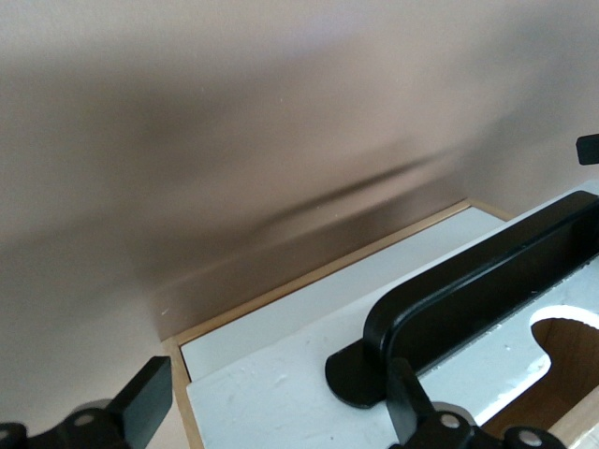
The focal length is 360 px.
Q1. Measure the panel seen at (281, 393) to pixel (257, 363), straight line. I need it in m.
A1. 0.021 metres

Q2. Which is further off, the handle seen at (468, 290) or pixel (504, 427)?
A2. Pixel (504, 427)

